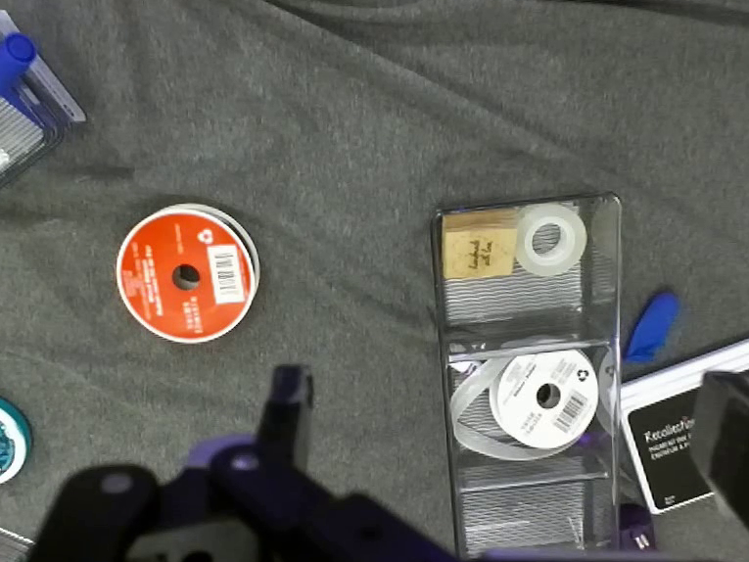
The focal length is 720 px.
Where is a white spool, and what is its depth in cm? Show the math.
Position in the image: (547, 263)
Endpoints: (551, 204), (551, 276)
Size in pixels = 276 - 204 = 72 px
True size ≈ 5.4 cm
Depth = focal length * true size / size in pixels = 720 * 5.4 / 72 = 54.0 cm
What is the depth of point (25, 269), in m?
0.537
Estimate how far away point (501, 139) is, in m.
0.512
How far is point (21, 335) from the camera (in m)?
0.555
